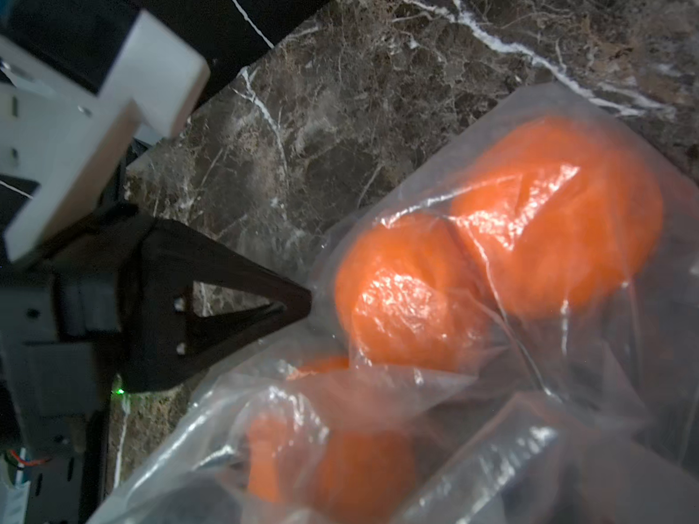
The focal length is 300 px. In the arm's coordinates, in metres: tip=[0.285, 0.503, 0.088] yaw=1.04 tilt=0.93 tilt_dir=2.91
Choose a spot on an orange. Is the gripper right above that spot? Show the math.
Orange: pixel (406, 290)
Spot straight below the gripper: (418, 436)
Error right in the image: about 0.008 m (measured in the arm's xy plane; from this camera angle, the point appears left of the landing spot)
Error up in the image: about 0.056 m
Image right, in the arm's axes = (cos(yaw), sin(yaw)) = (cos(1.04), sin(1.04)) = (0.506, 0.862)
Image up, in the arm's axes = (-sin(yaw), cos(yaw)) = (-0.862, 0.506)
Move = error right * image right + error up * image up = 0.008 * (0.506, 0.862) + 0.056 * (-0.862, 0.506) = (-0.044, 0.035) m
New position = tip + move = (0.285, 0.503) + (-0.044, 0.035) = (0.241, 0.538) m
Length of the move = sqrt((-0.044)^2 + 0.035^2) = 0.056 m
Lined up (within 0.02 m)? 0.056 >= 0.02, so no
